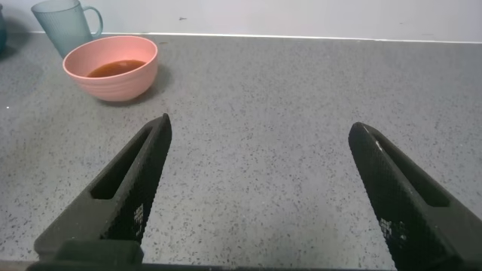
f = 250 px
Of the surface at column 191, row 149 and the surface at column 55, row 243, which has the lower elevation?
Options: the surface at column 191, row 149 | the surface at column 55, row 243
the surface at column 191, row 149
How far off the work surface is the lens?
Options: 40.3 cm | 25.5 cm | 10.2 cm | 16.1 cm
25.5 cm
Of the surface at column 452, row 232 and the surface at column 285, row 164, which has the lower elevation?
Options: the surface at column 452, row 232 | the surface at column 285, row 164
the surface at column 285, row 164
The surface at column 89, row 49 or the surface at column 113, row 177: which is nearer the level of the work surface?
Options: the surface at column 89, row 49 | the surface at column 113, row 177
the surface at column 89, row 49
